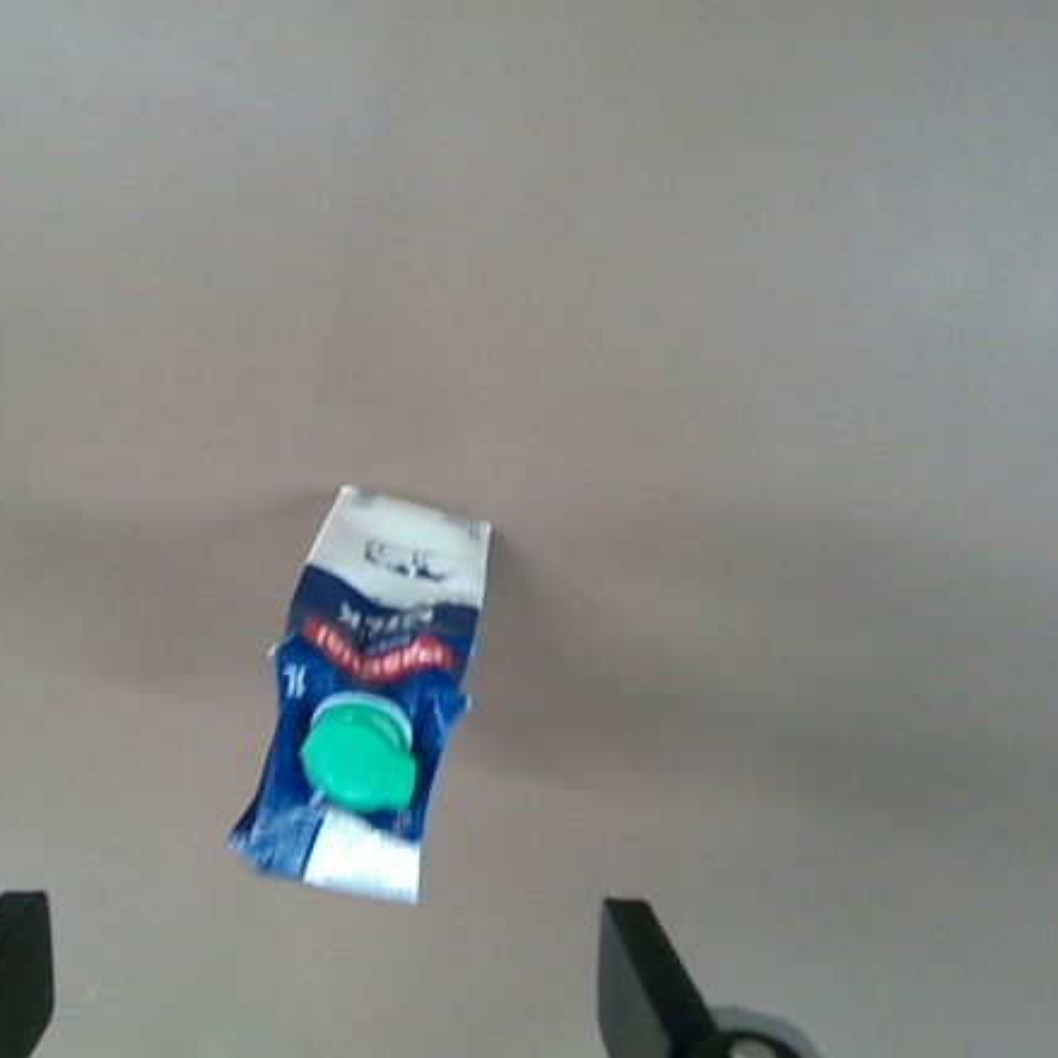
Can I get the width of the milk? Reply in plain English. 5.6 cm or so.
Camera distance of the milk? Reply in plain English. The camera is 26.6 cm from the milk.
